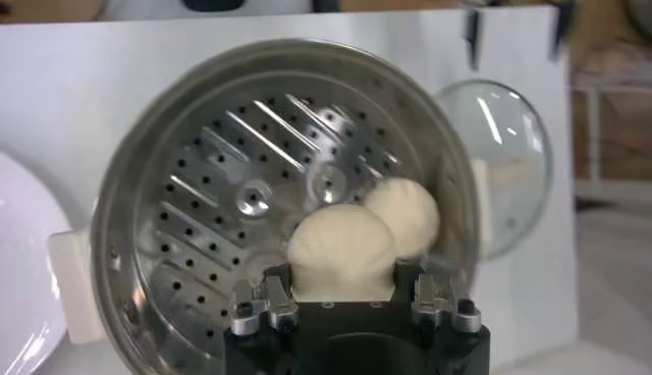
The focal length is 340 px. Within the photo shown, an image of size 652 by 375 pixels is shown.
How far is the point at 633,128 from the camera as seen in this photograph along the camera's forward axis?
46.39 inches

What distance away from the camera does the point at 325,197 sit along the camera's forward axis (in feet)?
1.062

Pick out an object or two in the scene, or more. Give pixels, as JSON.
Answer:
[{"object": "steamed baozi", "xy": [341, 250]}]

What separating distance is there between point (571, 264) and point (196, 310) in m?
0.645

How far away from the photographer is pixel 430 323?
14.5cm

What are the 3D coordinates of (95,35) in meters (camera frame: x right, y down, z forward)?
(-0.273, -0.186, 0.389)

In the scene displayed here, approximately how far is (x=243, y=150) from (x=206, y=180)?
42mm

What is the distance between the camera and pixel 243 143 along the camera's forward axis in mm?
300

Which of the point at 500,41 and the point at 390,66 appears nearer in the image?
the point at 390,66

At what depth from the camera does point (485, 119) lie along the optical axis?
54.0 centimetres

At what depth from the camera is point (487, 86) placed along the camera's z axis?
539mm

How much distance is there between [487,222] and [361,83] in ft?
0.594

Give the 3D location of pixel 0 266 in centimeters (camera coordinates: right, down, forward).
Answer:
(-37.0, 8.2, 37.5)

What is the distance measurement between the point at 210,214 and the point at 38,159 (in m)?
0.252

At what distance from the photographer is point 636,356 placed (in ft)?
1.869

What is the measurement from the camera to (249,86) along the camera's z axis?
296 mm

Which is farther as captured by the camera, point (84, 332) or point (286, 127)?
point (286, 127)

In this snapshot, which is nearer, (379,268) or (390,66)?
(379,268)
